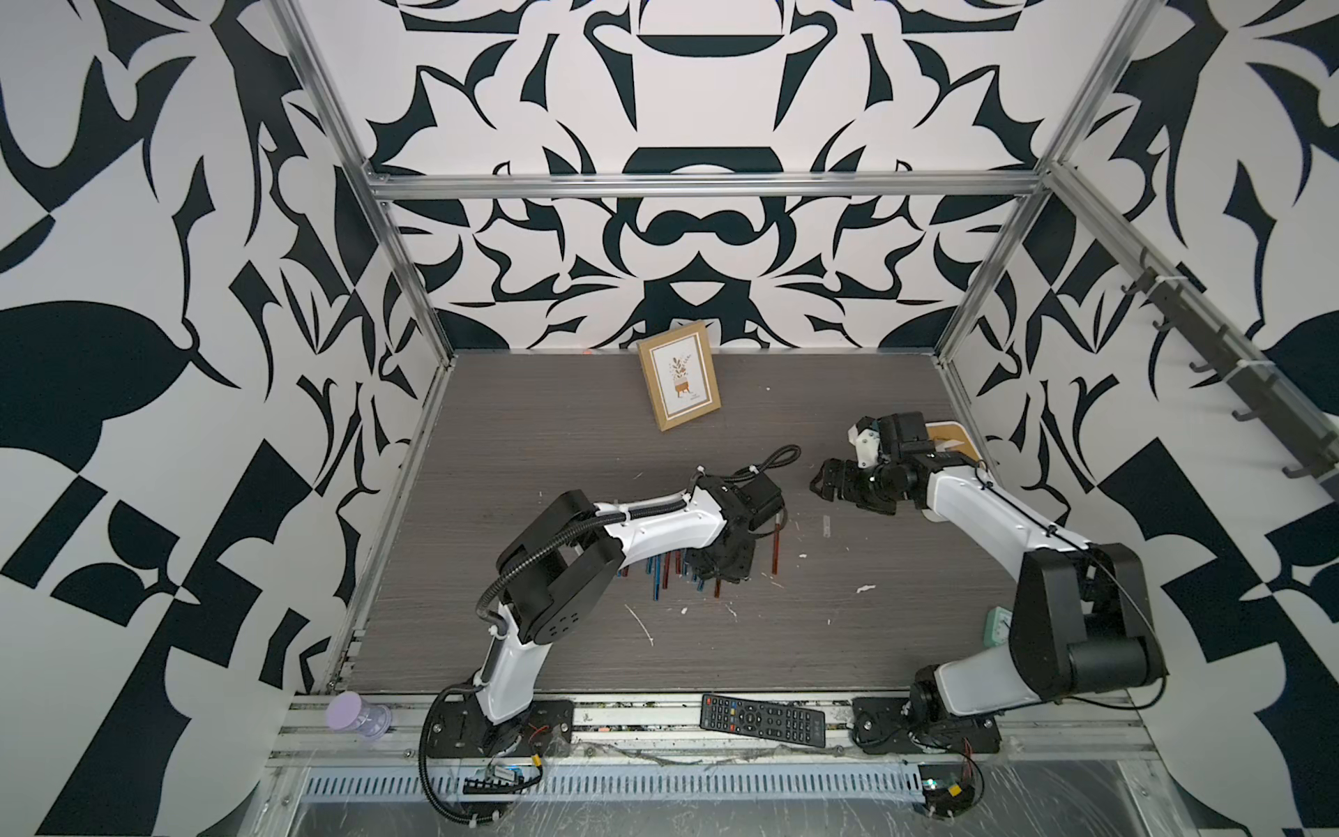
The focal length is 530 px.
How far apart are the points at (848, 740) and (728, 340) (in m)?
0.82
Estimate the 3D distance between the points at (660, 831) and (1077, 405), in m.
0.91
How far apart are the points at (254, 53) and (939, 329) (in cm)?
134.0
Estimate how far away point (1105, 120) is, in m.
0.82
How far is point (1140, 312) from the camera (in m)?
0.76
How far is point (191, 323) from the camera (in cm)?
61.0
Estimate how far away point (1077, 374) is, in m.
0.87
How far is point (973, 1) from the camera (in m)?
0.75
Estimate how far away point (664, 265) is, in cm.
109.0
